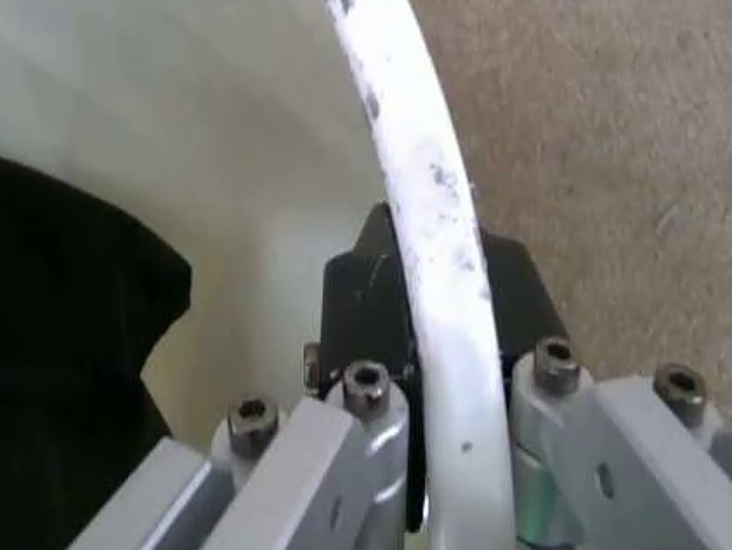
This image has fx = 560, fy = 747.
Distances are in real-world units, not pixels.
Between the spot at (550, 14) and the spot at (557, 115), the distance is 5 cm.
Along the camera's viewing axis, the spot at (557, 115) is 36 cm out.
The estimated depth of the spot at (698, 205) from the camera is 33 cm.
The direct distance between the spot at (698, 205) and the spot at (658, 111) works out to 5 cm.
